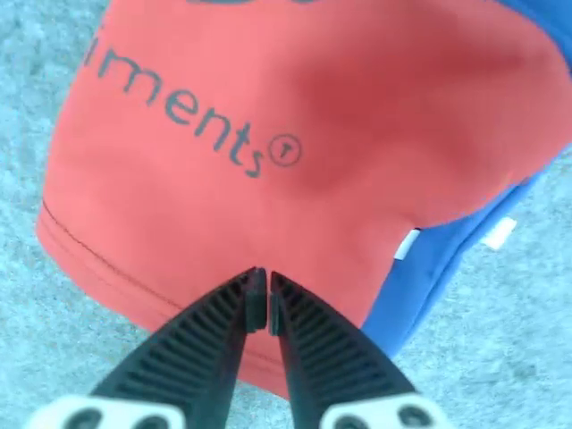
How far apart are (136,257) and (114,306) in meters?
0.023

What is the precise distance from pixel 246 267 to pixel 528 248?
5.94 inches

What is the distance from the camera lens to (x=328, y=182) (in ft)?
0.487

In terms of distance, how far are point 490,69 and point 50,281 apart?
8.91 inches

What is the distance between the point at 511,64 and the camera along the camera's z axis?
139 mm

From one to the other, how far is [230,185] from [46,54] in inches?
4.04

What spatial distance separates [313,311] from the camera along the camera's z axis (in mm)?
111

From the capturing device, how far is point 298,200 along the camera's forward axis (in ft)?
0.496

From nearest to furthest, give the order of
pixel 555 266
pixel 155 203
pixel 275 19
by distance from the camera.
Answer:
1. pixel 275 19
2. pixel 155 203
3. pixel 555 266

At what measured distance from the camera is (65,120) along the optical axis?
0.496 ft

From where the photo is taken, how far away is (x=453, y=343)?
0.233m

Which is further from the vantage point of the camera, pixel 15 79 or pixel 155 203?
pixel 15 79

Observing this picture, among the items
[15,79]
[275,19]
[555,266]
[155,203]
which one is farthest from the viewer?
[555,266]

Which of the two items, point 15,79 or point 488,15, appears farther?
point 15,79

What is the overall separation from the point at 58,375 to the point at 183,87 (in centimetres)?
19.4

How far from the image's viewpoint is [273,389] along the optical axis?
0.170 metres

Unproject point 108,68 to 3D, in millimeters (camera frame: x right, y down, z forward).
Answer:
(-64, -50, 139)

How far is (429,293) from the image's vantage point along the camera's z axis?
0.542ft

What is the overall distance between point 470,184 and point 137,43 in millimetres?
126

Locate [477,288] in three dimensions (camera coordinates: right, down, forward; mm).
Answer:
(100, 40, 220)

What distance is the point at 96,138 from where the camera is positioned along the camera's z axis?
15.1cm

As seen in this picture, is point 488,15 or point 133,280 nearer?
point 488,15

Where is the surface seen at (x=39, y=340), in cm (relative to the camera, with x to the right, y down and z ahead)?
(-14.3, 7.1, 22.7)
